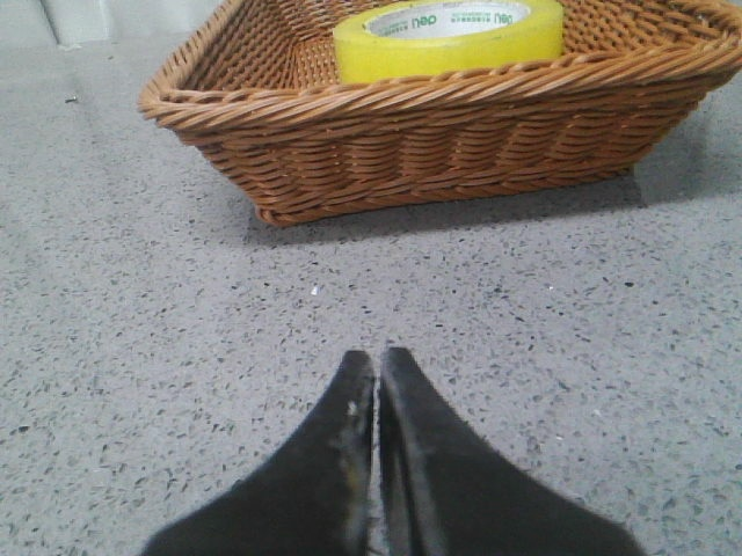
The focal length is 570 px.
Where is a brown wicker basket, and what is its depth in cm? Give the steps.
Pixel: (441, 122)
Edges: (144, 112), (689, 112)
Size in pixels = 689 − 144 = 545 px
Physical size ≈ 20.6 cm
Depth = focal length × physical size ÷ size in pixels = 570 × 20.6 ÷ 545 = 21.5 cm
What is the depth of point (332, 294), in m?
0.22
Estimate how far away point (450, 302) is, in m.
0.21
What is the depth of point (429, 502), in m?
0.06
